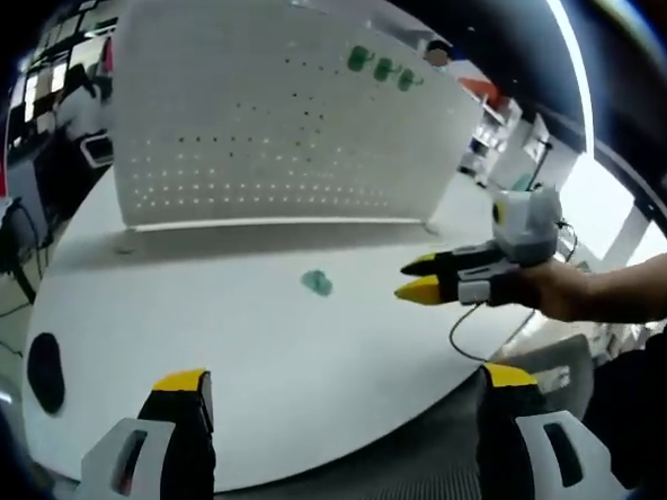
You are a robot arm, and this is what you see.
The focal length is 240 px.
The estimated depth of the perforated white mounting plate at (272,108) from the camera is 293 mm.
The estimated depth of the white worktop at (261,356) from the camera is 237 mm.
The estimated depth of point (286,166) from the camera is 369 mm.
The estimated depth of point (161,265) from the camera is 282 mm.
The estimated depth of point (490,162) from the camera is 3758 mm.
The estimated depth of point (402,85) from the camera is 335 mm.
